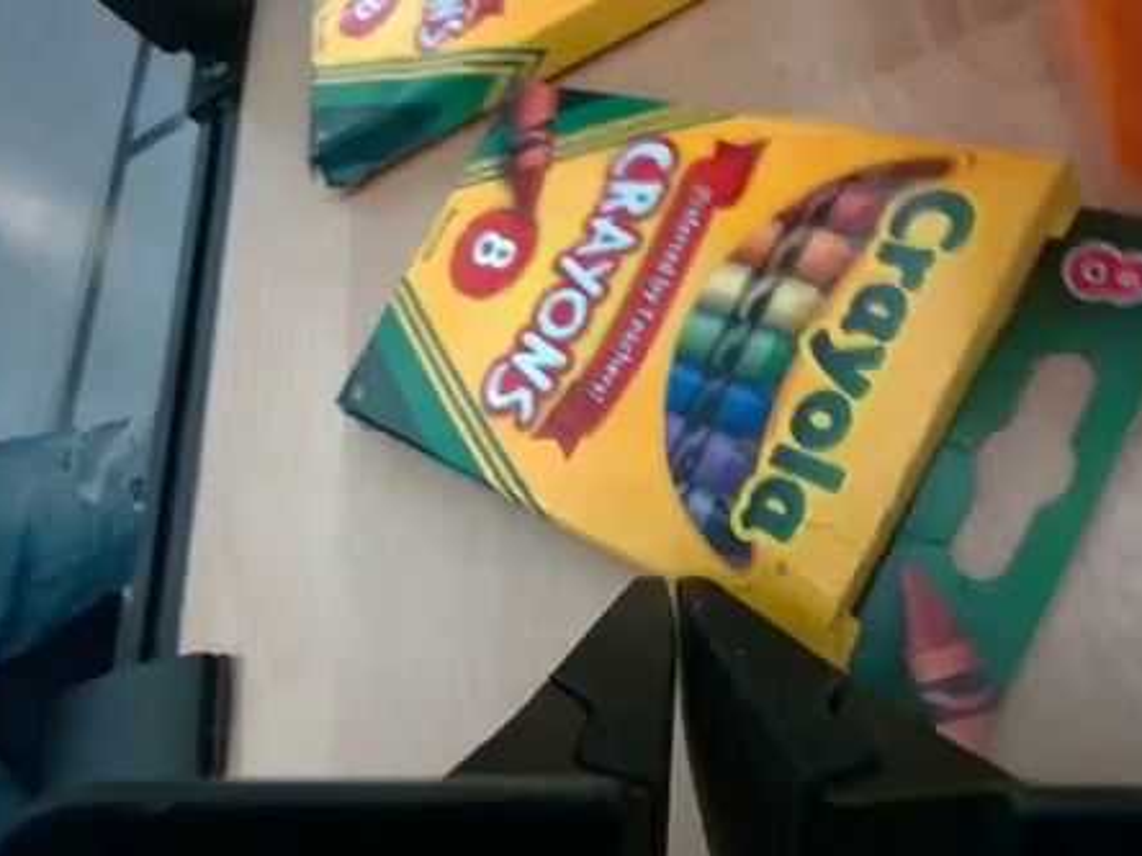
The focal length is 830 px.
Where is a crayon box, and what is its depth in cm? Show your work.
Position in the image: (703, 296)
Endpoints: (589, 537), (801, 120)
Apparent span = sqrt((801 - 589)^2 + (537 - 120)^2) = 468 px
Real span: about 6.8 cm
Depth = focal length * real span / apparent span = 830 * 6.8 / 468 = 12.1 cm
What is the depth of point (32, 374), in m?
2.02
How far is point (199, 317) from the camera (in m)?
0.21
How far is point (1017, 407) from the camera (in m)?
0.10
